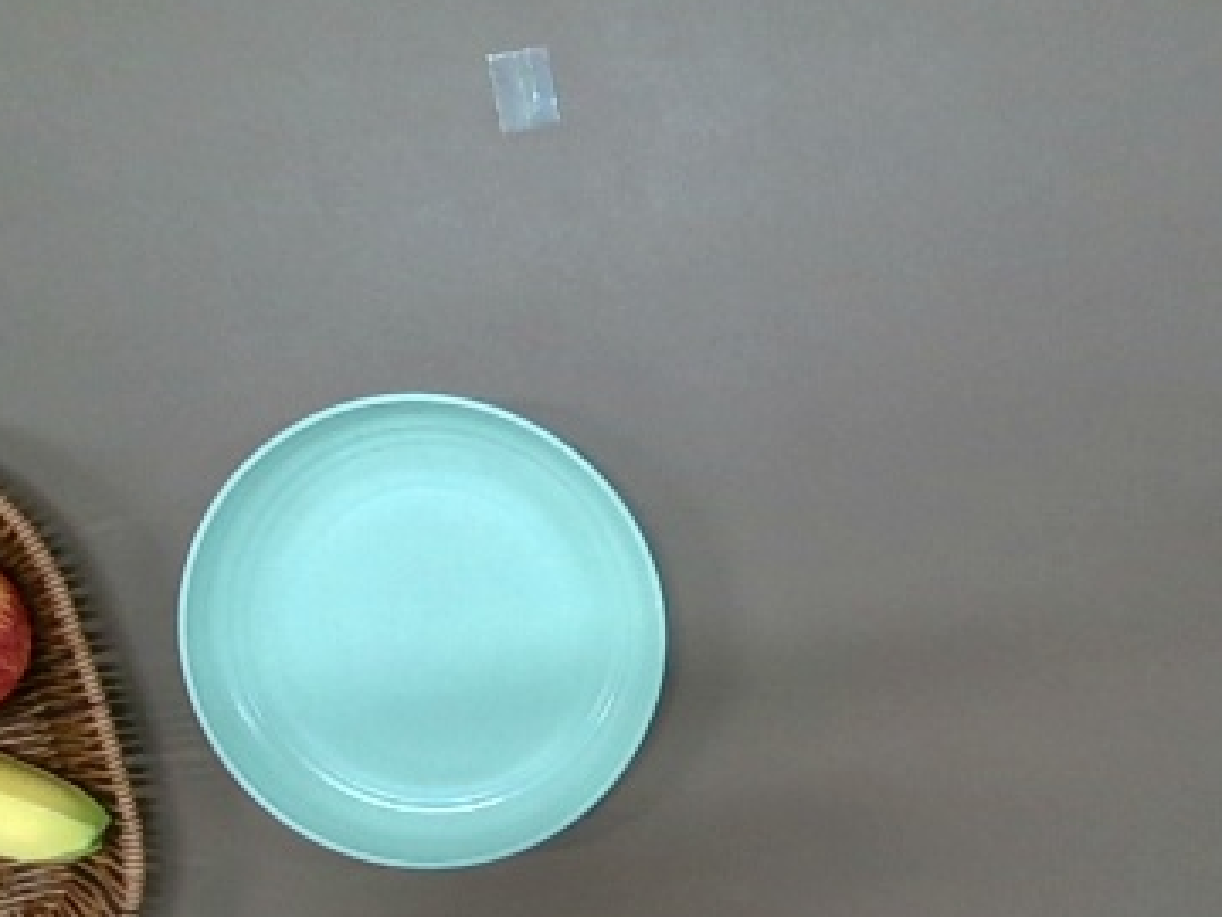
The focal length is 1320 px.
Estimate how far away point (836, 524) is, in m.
0.556
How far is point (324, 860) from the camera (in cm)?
58.0
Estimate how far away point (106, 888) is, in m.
0.558
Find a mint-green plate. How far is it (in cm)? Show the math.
Position in the image: (419, 626)
Edges: (181, 631), (663, 631)
Span in pixels = 663 - 181 = 482 px
Physical span ≈ 19.6 cm
Distance = focal length · physical span / span in pixels = 1320 · 19.6 / 482 = 53.7 cm
